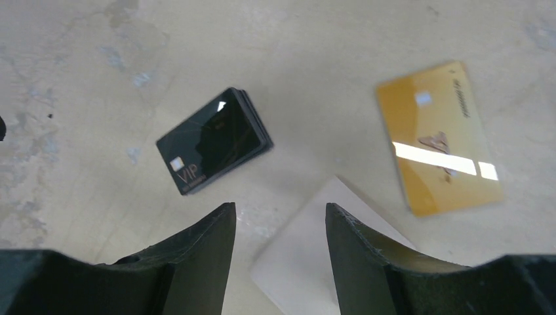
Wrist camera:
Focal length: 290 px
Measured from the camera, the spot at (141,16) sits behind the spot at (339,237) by 15 centimeters.
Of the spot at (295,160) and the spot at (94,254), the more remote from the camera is the spot at (94,254).
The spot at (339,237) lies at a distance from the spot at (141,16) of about 27 centimeters.
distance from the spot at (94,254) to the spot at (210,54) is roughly 23 centimeters
